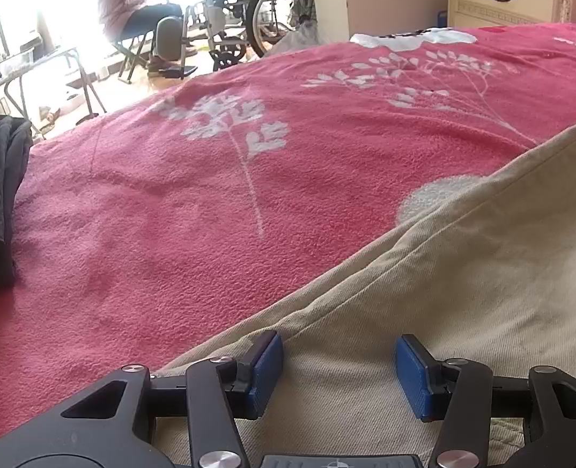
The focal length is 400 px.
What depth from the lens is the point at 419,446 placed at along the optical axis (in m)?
0.113

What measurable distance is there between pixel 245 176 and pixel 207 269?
0.264 feet

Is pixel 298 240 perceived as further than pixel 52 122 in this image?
No

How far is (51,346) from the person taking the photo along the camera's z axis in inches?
7.13

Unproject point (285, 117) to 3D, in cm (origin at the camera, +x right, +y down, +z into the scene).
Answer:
(-0.4, -9.1, 30.7)

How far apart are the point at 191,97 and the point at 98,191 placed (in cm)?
14.7

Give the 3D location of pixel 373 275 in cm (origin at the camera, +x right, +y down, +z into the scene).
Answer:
(3.3, 1.6, 15.5)

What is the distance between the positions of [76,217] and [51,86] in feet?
8.189

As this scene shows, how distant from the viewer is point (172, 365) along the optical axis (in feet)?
0.502

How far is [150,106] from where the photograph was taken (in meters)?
0.377

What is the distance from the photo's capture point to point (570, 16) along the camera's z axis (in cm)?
81.5

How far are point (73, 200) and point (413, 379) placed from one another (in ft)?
0.892

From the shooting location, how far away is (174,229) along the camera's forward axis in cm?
23.4

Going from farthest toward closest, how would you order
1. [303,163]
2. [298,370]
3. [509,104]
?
[509,104] > [303,163] > [298,370]

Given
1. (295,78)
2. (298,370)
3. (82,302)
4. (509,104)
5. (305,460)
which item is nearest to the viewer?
(305,460)

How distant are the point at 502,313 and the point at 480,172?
0.116 meters

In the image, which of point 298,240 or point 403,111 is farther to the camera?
point 403,111

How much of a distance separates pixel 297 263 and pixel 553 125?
0.255 metres

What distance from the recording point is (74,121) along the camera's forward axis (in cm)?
194.0

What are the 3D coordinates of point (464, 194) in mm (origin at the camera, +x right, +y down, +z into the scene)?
(83, -19, 178)

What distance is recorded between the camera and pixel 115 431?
66 mm

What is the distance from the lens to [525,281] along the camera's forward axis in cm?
15.1

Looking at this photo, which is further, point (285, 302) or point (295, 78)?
point (295, 78)
